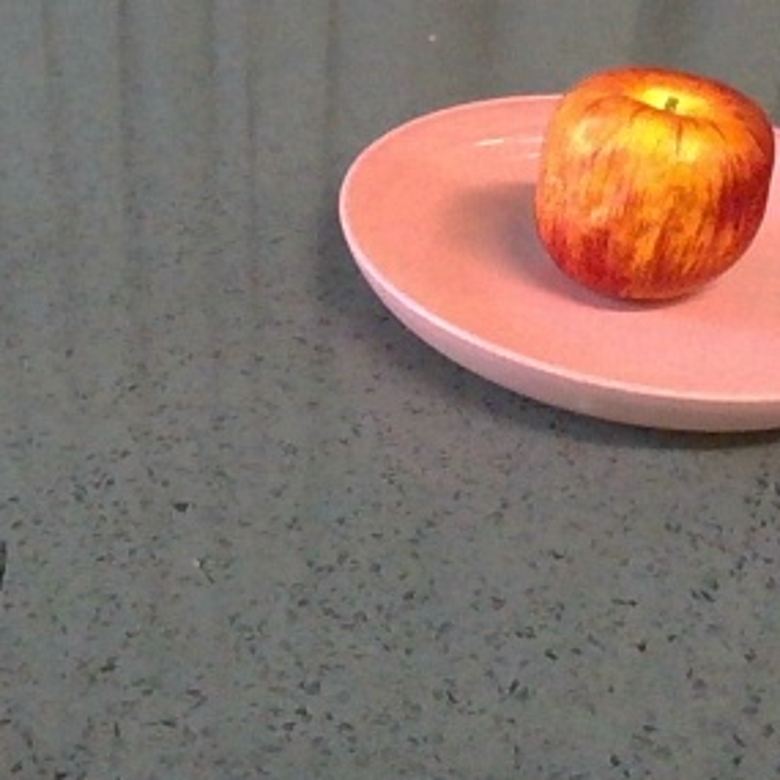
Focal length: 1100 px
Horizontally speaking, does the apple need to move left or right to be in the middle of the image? Left.
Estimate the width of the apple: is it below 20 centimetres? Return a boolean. True
